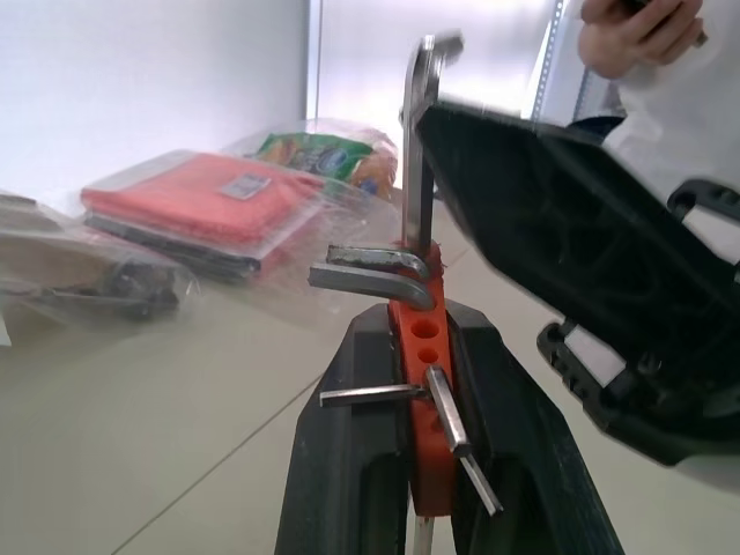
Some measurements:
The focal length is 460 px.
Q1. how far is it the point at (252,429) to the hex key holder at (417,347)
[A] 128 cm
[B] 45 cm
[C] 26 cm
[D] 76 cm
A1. C

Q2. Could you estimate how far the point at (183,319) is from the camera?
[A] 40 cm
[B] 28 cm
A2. A

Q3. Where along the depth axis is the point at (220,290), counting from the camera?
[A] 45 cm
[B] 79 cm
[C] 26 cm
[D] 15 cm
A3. A

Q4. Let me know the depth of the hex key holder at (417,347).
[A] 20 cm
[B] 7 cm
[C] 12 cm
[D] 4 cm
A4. B

